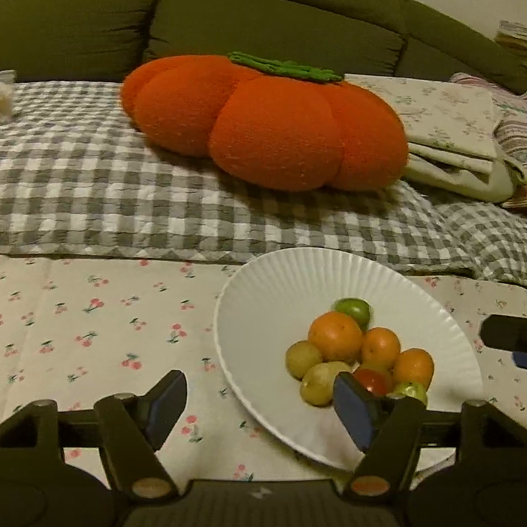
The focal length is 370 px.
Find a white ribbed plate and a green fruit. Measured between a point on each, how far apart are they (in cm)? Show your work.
White ribbed plate: at (266, 308), depth ≈ 28.5 cm
Green fruit: at (355, 308), depth ≈ 29.7 cm
Offset across the image ≈ 7.3 cm
Depth offset = 29.7 - 28.5 = 1.2 cm
Total distance = √(offset across the image² + depth offset²) = √(7.3² + 1.2²) = 7.4 cm
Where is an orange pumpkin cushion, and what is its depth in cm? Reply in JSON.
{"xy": [277, 132], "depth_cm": 31.4}
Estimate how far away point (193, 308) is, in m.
0.299
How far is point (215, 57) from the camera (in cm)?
39.2
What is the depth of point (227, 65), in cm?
36.5
